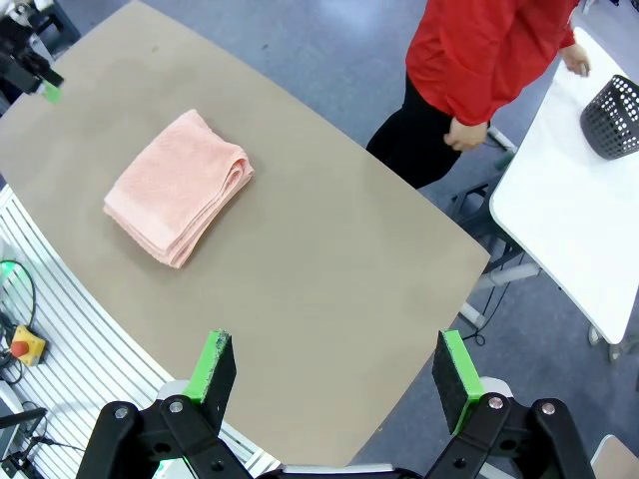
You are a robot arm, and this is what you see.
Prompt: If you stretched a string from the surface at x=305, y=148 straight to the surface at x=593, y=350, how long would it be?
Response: 215.5 centimetres

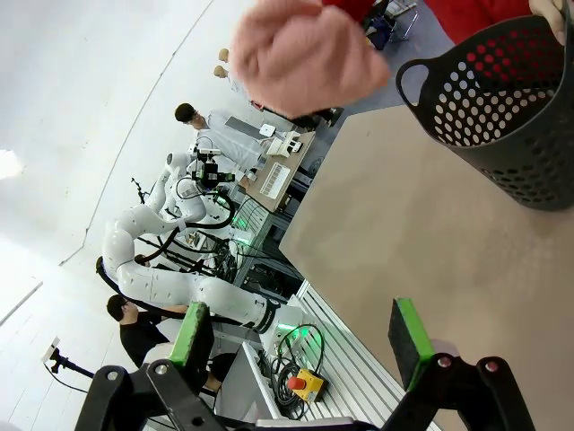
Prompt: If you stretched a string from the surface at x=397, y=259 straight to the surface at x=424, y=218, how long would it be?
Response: 10.1 centimetres

